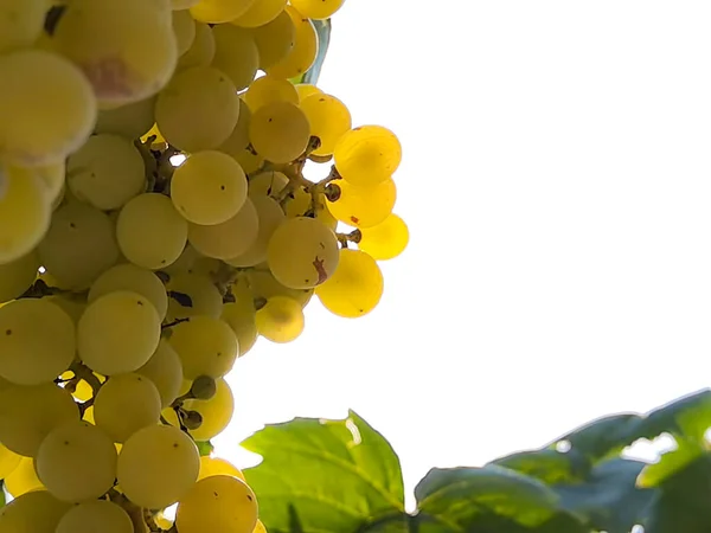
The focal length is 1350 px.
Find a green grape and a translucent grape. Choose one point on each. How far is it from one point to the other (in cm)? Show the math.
Green grape: pixel (78, 245), depth ~ 25.2 cm
Translucent grape: pixel (117, 333), depth ~ 23.9 cm
Offset across the image ~ 1.8 cm
Depth offset = 25.2 - 23.9 = 1.3 cm
Total distance = sqrt(offset across the image**2 + depth offset**2) = sqrt(1.8**2 + 1.3**2) = 2.2 cm
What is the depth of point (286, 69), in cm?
30.1
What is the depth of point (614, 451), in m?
0.28
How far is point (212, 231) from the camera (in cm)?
26.4
